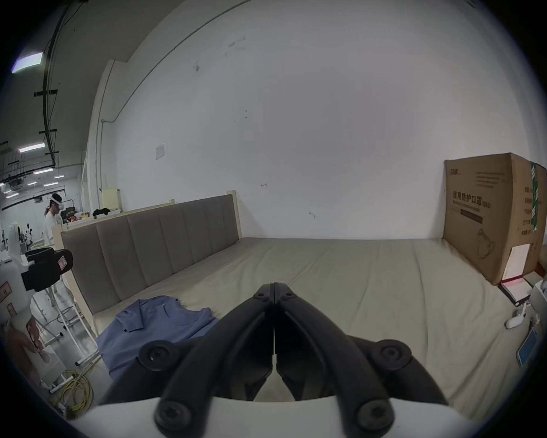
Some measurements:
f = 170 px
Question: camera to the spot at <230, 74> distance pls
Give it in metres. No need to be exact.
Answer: About 1.08 metres from the camera.

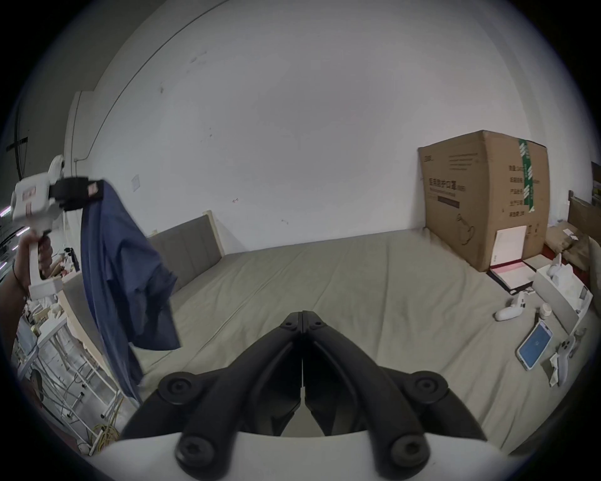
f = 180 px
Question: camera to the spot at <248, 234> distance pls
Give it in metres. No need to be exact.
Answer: About 1.28 metres from the camera.

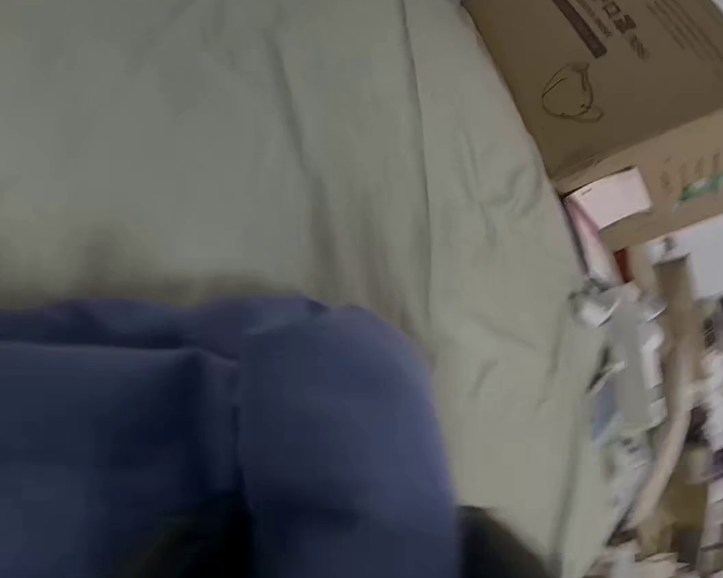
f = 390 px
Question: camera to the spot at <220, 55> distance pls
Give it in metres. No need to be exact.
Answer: About 0.20 metres from the camera.

